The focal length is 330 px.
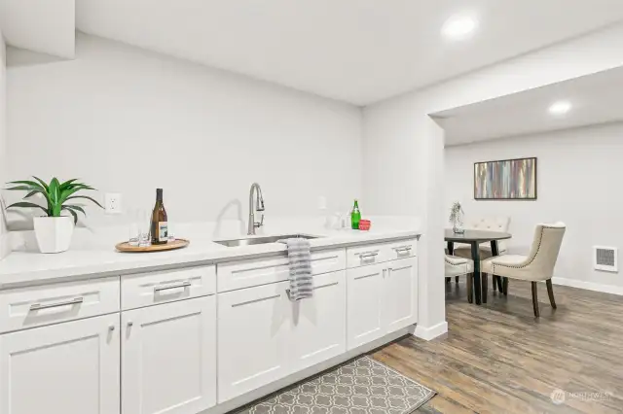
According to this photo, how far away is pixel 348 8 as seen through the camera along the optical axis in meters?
1.65

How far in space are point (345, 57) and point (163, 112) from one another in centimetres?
124

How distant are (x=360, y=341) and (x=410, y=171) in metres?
1.43

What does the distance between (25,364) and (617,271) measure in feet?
18.0

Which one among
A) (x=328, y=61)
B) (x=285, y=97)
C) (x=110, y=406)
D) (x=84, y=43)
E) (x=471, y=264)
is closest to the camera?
(x=110, y=406)

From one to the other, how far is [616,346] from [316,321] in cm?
242

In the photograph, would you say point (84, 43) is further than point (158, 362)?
Yes

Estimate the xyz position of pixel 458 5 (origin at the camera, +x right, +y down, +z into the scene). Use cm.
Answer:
(73, -99, 163)

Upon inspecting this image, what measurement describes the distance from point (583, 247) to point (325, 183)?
3.69m

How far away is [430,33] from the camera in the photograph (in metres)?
1.90

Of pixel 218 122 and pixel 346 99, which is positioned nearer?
pixel 218 122

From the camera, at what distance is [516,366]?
7.41 feet

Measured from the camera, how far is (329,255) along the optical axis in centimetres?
217

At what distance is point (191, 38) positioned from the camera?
1.94m

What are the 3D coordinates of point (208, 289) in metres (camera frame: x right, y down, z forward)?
(-0.51, 0.41, 1.65)

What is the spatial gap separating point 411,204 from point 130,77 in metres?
2.24

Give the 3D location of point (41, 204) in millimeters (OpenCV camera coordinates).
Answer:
(-1430, -13, 1758)

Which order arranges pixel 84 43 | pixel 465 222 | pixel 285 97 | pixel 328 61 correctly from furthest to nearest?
pixel 465 222 → pixel 285 97 → pixel 328 61 → pixel 84 43

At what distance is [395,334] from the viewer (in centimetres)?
271

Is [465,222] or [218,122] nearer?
[218,122]

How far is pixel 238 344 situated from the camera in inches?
68.8

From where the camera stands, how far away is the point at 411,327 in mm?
2812

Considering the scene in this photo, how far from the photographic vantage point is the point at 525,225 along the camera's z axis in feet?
15.8
